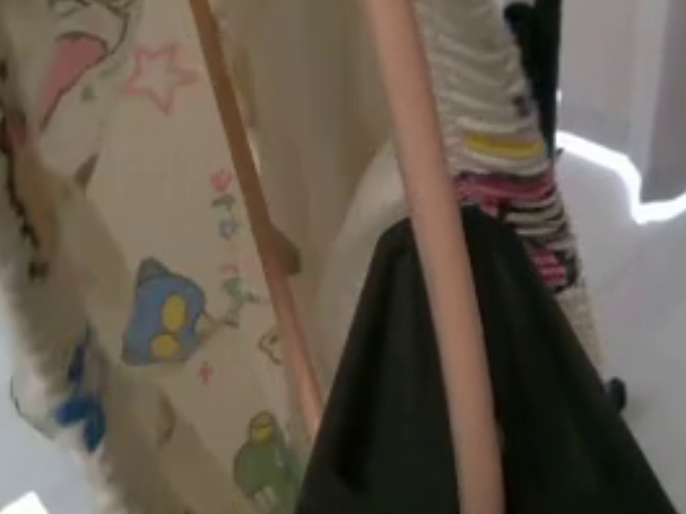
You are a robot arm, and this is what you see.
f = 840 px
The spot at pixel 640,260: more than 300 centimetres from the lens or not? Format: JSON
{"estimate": false}
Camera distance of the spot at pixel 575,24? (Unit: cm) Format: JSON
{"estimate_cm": 126.0}
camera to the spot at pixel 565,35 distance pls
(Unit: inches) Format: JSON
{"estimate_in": 50.8}
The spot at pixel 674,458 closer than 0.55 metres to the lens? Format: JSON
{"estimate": false}
